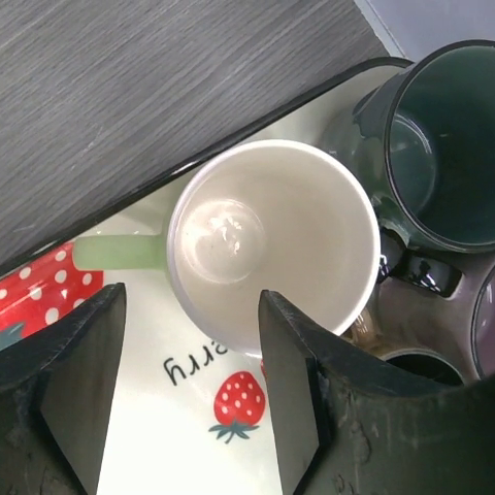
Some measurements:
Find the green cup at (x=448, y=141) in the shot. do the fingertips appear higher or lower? lower
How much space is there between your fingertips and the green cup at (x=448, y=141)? 20.0 cm
